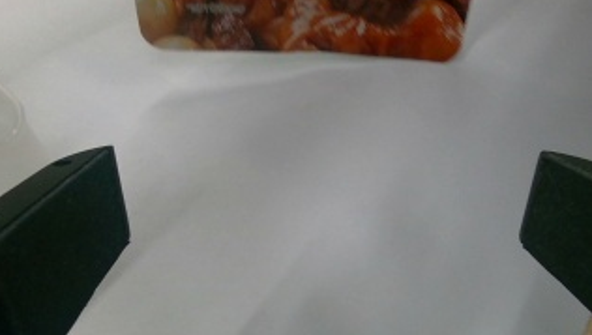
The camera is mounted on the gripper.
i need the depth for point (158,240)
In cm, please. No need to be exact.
16 cm.
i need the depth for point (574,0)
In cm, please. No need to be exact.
24 cm.
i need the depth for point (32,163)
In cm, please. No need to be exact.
19 cm.
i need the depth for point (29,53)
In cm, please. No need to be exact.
25 cm.
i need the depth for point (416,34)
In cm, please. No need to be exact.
21 cm.
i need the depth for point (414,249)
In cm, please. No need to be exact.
15 cm.
